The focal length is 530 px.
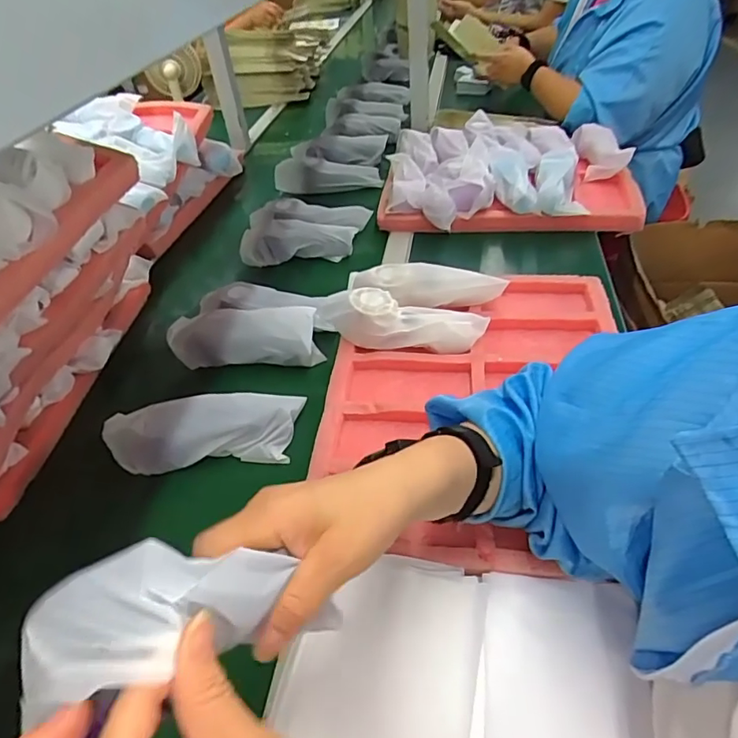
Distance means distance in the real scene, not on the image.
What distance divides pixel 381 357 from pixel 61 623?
1.540ft

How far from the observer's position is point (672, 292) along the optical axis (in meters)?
1.553

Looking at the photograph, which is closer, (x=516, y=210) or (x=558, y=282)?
(x=558, y=282)

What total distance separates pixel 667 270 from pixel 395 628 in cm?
143.8

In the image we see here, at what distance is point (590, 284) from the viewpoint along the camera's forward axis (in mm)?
716

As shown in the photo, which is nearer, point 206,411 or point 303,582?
point 303,582

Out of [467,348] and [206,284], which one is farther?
[206,284]

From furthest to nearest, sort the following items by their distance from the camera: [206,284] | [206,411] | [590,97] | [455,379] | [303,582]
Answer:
[590,97]
[206,284]
[455,379]
[206,411]
[303,582]

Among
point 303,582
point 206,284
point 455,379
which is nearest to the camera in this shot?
point 303,582

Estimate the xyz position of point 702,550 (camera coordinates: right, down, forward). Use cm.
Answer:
(16.5, 9.0, 26.3)

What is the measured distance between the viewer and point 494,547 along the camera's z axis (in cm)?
44.6

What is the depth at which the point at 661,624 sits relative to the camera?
0.970ft

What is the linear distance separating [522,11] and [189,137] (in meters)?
1.945

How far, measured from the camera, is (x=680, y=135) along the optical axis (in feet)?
4.297

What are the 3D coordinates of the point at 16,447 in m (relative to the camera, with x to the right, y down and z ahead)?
(-0.381, 0.085, 0.574)

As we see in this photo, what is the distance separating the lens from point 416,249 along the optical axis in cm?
94.4

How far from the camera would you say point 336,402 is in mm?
603

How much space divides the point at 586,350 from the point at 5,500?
0.589m

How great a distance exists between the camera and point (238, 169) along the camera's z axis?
1.120 meters

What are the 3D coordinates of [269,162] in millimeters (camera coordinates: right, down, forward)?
(-334, -692, 1774)

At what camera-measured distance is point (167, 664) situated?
7.38 inches

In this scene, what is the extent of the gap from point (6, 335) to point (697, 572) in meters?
0.605

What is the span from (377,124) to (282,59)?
52.9cm
